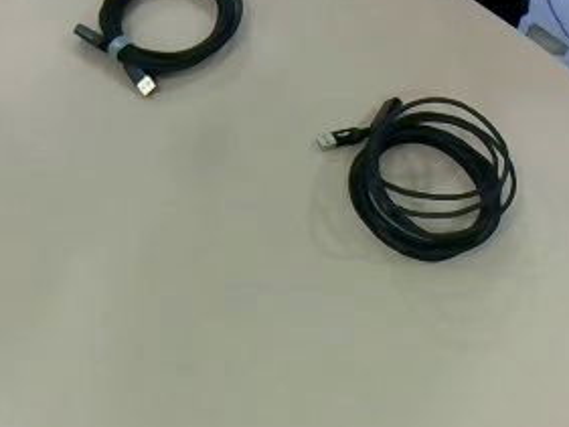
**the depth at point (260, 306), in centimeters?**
54.0 cm.

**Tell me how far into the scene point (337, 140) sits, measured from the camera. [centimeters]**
59.1 cm.

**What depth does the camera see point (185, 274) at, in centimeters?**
54.8 cm.

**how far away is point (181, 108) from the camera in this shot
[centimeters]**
60.4 cm.

